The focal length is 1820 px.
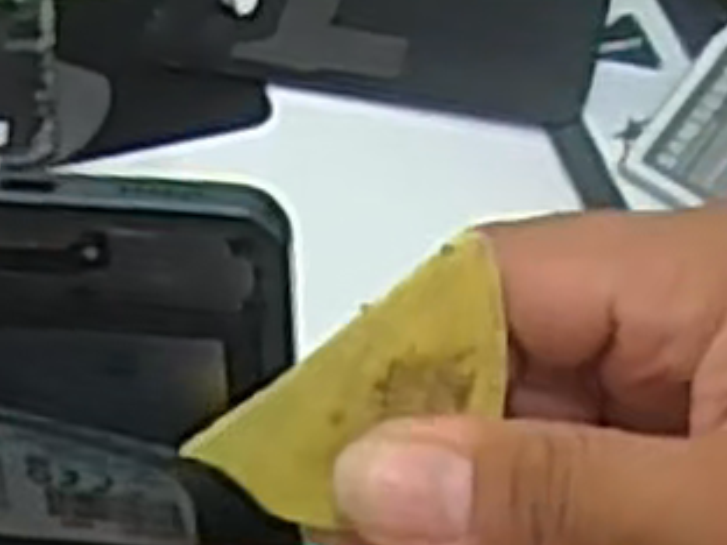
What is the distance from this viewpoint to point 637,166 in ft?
1.595

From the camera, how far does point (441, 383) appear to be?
284 millimetres

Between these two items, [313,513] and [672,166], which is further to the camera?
[672,166]

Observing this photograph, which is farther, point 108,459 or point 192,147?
point 192,147

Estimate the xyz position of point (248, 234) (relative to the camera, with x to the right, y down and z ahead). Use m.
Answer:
(-0.016, -0.005, 0.259)

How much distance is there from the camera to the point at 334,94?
511mm

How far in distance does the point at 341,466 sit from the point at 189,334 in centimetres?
3.0

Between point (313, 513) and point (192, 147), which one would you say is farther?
point (192, 147)

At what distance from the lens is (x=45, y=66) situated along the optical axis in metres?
0.516

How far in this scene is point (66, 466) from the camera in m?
0.294

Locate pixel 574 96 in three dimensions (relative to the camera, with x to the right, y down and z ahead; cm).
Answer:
(5.9, -4.9, 50.5)

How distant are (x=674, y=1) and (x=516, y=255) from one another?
27.0cm

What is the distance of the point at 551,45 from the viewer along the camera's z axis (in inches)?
20.29

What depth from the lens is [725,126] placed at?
479mm

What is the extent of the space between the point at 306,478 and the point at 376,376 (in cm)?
1.9

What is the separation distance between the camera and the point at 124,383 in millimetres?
278

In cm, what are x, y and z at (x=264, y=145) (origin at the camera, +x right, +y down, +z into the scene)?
(-2.7, -3.5, 50.4)

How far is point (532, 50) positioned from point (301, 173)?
0.076 metres

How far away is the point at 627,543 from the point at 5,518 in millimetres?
107

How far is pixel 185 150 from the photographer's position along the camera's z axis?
0.503 meters

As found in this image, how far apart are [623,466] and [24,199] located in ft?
0.309
